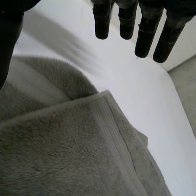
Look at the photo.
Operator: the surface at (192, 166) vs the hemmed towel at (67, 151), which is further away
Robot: the surface at (192, 166)
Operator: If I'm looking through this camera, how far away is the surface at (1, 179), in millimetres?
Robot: about 148 mm
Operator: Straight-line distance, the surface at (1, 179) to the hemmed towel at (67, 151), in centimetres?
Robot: about 7.8 cm
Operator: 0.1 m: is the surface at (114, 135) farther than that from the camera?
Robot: yes
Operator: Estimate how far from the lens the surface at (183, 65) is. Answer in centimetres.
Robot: about 77.1 cm
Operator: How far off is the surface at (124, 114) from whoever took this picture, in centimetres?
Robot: about 35.4 cm
